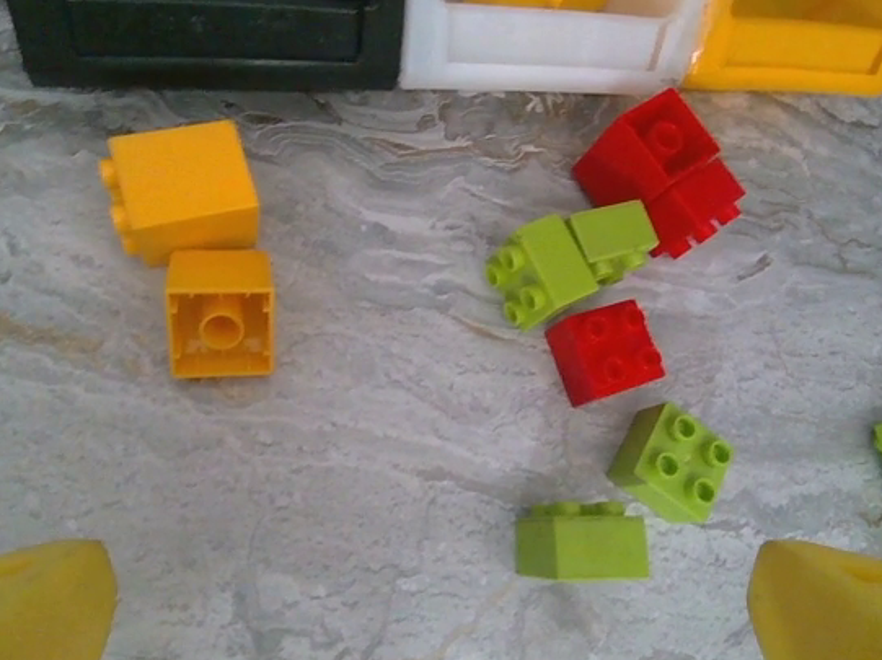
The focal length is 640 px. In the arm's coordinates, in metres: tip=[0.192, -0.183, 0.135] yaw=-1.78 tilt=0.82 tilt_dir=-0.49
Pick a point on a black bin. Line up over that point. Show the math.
Black bin: pixel (219, 26)
Where the gripper would land: (324, 567)
Offset right in the picture ≈ -0.047 m
Offset up in the picture ≈ 0.166 m
Picture right, in the arm's axes = (cos(yaw), sin(yaw)) = (cos(-1.78), sin(-1.78)) = (-0.208, -0.978)
Picture up, in the arm's axes = (-sin(yaw), cos(yaw)) = (0.978, -0.208)
Move = offset right × picture right + offset up × picture up = -0.047 × (-0.208, -0.978) + 0.166 × (0.978, -0.208) = (0.172, 0.011) m
Target = tip + move = (0.192, -0.183) + (0.172, 0.011) = (0.364, -0.172) m
Length of the move = √(0.172² + 0.011²) = 0.172 m
Lined up before the move (within 0.02 m)? 0.172 ≥ 0.02, so no
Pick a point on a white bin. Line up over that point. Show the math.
White bin: pixel (529, 51)
Where the gripper would land: (324, 567)
Offset right in the picture ≈ 0.062 m
Offset up in the picture ≈ 0.182 m
Picture right, in the arm's axes = (cos(yaw), sin(yaw)) = (cos(-1.78), sin(-1.78)) = (-0.208, -0.978)
Picture up, in the arm's axes = (-sin(yaw), cos(yaw)) = (0.978, -0.208)
Move = offset right × picture right + offset up × picture up = 0.062 × (-0.208, -0.978) + 0.182 × (0.978, -0.208) = (0.165, -0.098) m
Target = tip + move = (0.192, -0.183) + (0.165, -0.098) = (0.357, -0.281) m
Length of the move = √(0.165² + (-0.098)²) = 0.192 m
Lined up before the move (within 0.02 m)? 0.192 ≥ 0.02, so no
